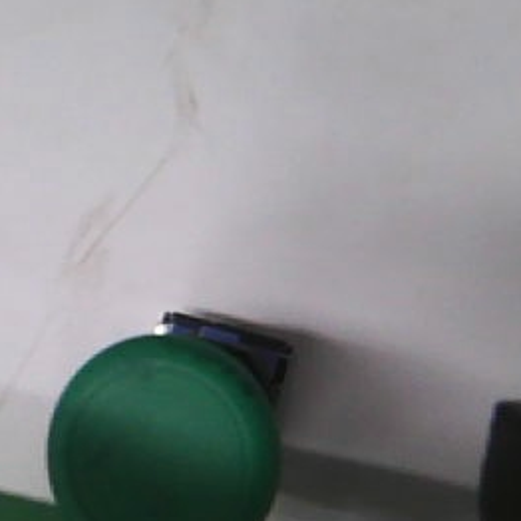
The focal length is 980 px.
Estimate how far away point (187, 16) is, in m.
0.244
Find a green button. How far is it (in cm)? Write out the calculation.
Position in the image: (164, 450)
Endpoints: (48, 454), (277, 454)
Size in the image = 277 - 48 = 229 px
Actual size ≈ 3.8 cm
Distance = focal length * actual size / size in the image = 980 * 3.8 / 229 = 16.3 cm
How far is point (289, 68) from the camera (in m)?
0.238
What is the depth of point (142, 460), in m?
0.160
